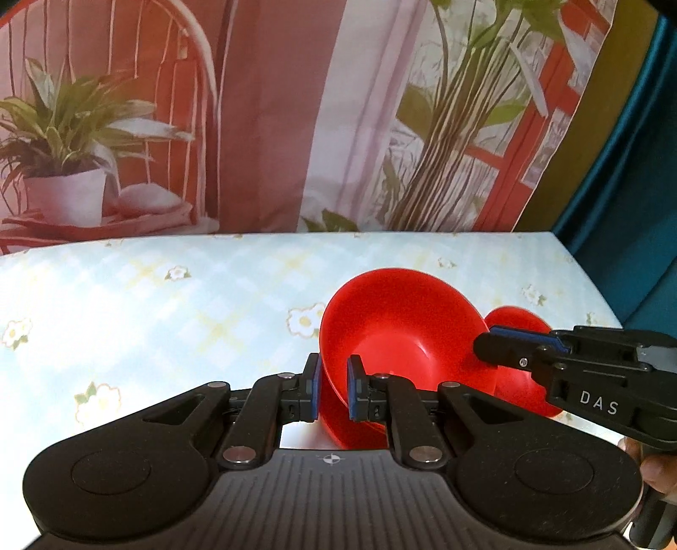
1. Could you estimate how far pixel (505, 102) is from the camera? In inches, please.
Looks like 12.9 in.
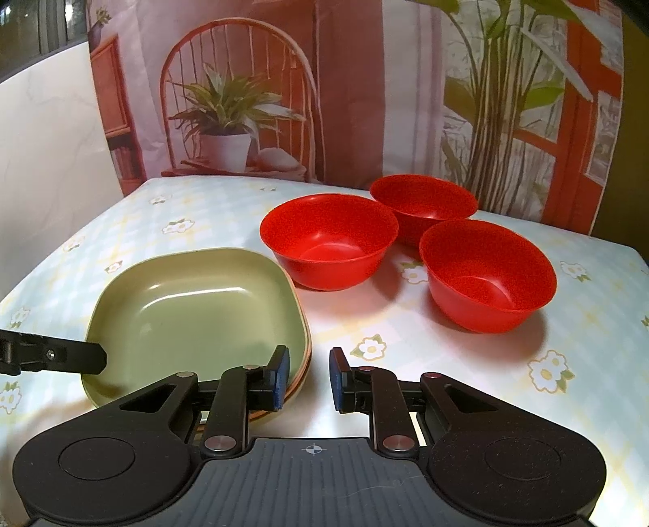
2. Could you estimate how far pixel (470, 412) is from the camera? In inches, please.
Looks like 2.8 in.
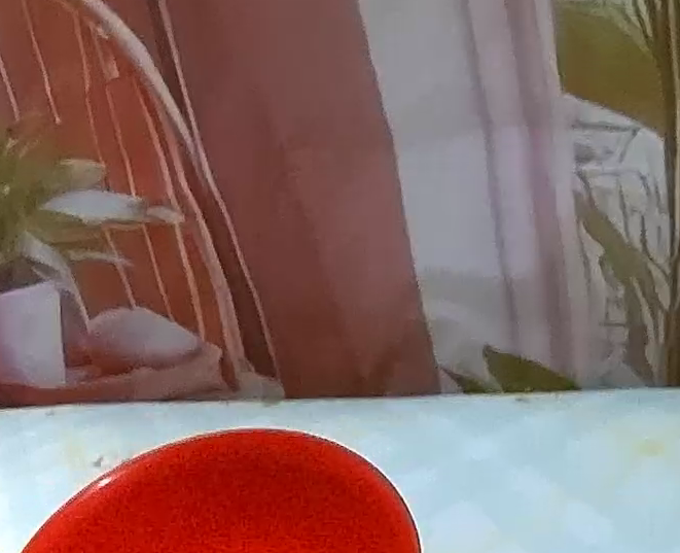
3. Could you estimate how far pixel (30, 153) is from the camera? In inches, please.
Looks like 19.5 in.
